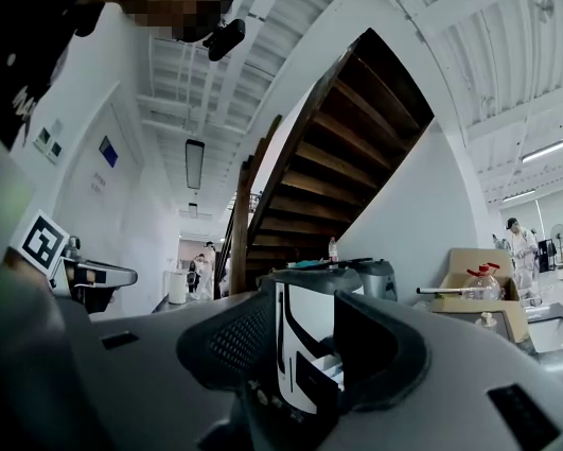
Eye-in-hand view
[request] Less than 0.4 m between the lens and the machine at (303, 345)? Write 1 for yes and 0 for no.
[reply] 0
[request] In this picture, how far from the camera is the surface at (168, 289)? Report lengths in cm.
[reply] 335.3 cm
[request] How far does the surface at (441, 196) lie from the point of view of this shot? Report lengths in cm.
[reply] 108.3 cm
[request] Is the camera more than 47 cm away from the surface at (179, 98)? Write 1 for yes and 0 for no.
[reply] 1
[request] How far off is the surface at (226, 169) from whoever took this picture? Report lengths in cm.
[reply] 249.5 cm
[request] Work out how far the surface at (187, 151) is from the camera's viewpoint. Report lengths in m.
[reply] 1.569 m
